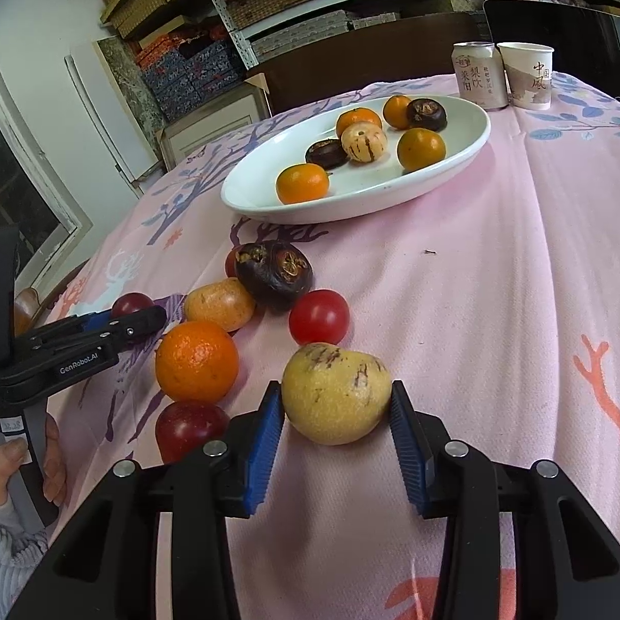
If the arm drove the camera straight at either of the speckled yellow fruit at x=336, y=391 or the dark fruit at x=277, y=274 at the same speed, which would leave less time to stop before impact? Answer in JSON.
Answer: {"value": "the speckled yellow fruit"}
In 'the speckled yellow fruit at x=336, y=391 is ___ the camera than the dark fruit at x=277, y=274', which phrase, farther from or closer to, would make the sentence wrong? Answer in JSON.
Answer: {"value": "farther from"}
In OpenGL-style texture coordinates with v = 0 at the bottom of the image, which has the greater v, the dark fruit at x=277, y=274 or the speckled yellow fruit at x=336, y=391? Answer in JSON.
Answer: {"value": "the dark fruit"}
